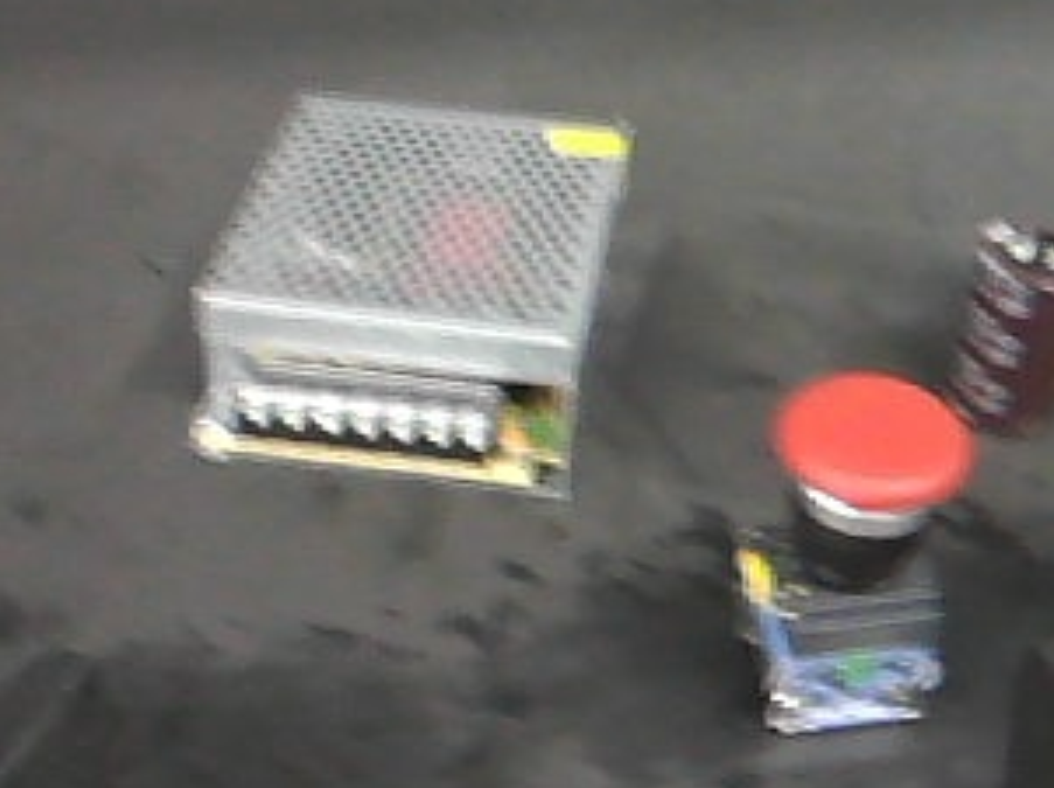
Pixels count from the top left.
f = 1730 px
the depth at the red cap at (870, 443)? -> Approximately 35.0 centimetres.
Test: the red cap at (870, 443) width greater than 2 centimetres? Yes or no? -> Yes.
